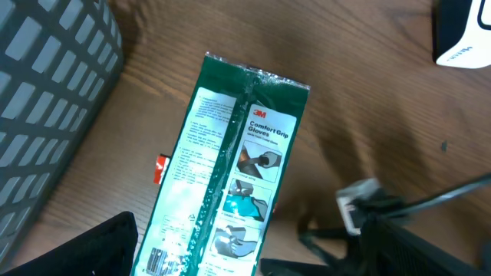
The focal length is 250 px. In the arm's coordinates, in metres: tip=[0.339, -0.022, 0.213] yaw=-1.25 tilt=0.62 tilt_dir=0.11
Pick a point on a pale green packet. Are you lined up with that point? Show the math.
Pale green packet: pixel (205, 234)
Going straight down, the gripper lands at: (221, 192)
Error right in the image: about -0.018 m
Error up in the image: about -0.047 m
Image right, in the arm's axes = (cos(yaw), sin(yaw)) = (cos(-1.25), sin(-1.25)) = (0.315, -0.949)
Image up, in the arm's axes = (-sin(yaw), cos(yaw)) = (0.949, 0.315)
Move = error right * image right + error up * image up = -0.018 * (0.315, -0.949) + (-0.047) * (0.949, 0.315) = (-0.050, 0.002) m
Target = tip + move = (0.339, -0.022) + (-0.050, 0.002) = (0.289, -0.020) m
Distance to move = sqrt((-0.050)^2 + 0.002^2) = 0.050 m
Lined up (within 0.02 m)? 0.050 >= 0.02, so no
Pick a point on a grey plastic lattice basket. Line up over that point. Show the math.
Grey plastic lattice basket: pixel (62, 54)
Going straight down, the gripper lands at: (221, 192)
Error right in the image: about -0.132 m
Error up in the image: about 0.113 m
Image right, in the arm's axes = (cos(yaw), sin(yaw)) = (cos(-1.25), sin(-1.25)) = (0.315, -0.949)
Image up, in the arm's axes = (-sin(yaw), cos(yaw)) = (0.949, 0.315)
Move = error right * image right + error up * image up = -0.132 * (0.315, -0.949) + 0.113 * (0.949, 0.315) = (0.066, 0.161) m
Target = tip + move = (0.339, -0.022) + (0.066, 0.161) = (0.405, 0.139) m
Distance to move = sqrt(0.066^2 + 0.161^2) = 0.174 m
Already lined up (within 0.02 m)? 0.174 >= 0.02, so no
